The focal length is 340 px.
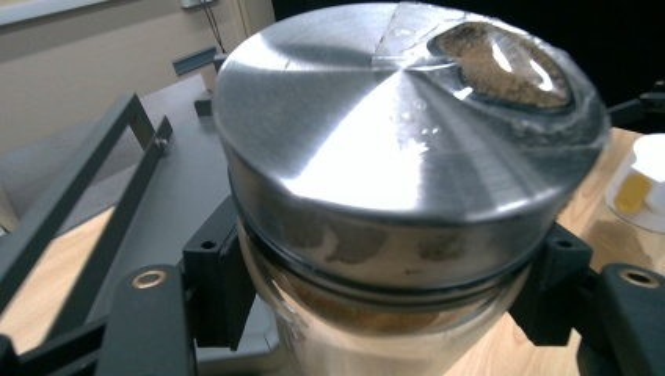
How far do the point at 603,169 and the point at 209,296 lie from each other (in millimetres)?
452

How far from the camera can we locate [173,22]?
4.524 feet

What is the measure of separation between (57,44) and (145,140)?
1.322m

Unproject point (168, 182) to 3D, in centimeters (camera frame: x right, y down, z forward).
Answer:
(-12.5, -0.5, 25.8)

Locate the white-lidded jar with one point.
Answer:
[645,182]

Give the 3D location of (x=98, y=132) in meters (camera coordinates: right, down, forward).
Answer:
(-0.148, -0.035, 0.213)

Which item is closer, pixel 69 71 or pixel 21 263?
pixel 21 263

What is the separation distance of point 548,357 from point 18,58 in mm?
1612

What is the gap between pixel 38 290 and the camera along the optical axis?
0.334m

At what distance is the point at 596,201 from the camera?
348 mm

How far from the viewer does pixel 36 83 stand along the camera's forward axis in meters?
1.202

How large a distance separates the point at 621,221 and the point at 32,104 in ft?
5.427

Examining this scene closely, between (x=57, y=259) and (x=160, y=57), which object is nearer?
(x=57, y=259)

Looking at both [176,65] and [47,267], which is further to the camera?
[176,65]

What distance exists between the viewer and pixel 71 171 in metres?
0.186

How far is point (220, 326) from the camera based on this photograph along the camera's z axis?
2.87 inches

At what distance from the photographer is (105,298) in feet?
0.632

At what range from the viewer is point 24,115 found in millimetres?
1217
